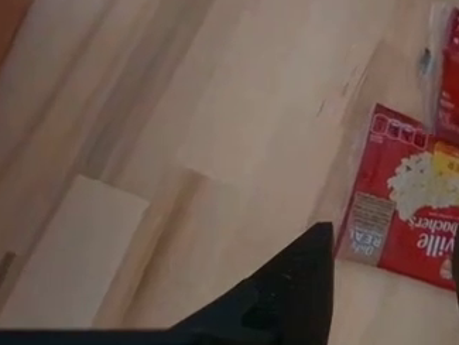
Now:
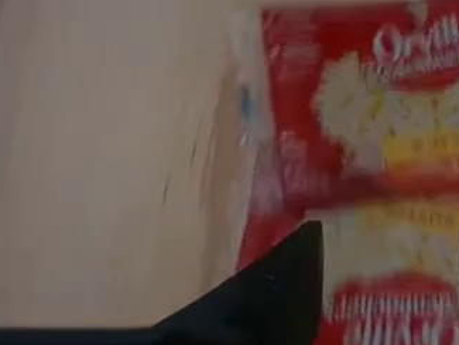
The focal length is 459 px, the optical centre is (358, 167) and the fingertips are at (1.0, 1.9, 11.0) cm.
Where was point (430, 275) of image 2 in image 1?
out of view
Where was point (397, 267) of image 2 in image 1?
[451, 203]
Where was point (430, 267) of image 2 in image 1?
out of view
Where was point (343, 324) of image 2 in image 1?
[419, 229]
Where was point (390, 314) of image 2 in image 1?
[445, 231]
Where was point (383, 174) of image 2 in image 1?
out of view
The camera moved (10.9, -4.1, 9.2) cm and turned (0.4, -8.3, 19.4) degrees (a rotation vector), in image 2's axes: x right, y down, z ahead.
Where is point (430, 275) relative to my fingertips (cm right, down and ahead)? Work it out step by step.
In image 1: out of view, so can't triangulate
Estimated depth ≈ 21.2 cm
Right of the camera = (x - centre x) × depth / focal length = (430 - 358) × 21.2 / 459 = 3.3 cm
Down from the camera = (y - centre y) × depth / focal length = (275 - 167) × 21.2 / 459 = 5.0 cm
Offset = (right, down, depth) - fingertips = (3.3, 5.0, 21.2) - (1.0, 1.9, 11.0) = (2.3, 3.1, 10.2) cm
Would closing now pinch that exact spot? no
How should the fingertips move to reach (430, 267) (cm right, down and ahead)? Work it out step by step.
In image 1: out of view, so can't triangulate
Estimated depth ≈ 21.3 cm
Right of the camera = (x - centre x) × depth / focal length = (430 - 358) × 21.3 / 459 = 3.3 cm
Down from the camera = (y - centre y) × depth / focal length = (267 - 167) × 21.3 / 459 = 4.6 cm
Offset = (right, down, depth) - fingertips = (3.3, 4.6, 21.3) - (1.0, 1.9, 11.0) = (2.3, 2.7, 10.3) cm
Would closing now pinch that exact spot? no
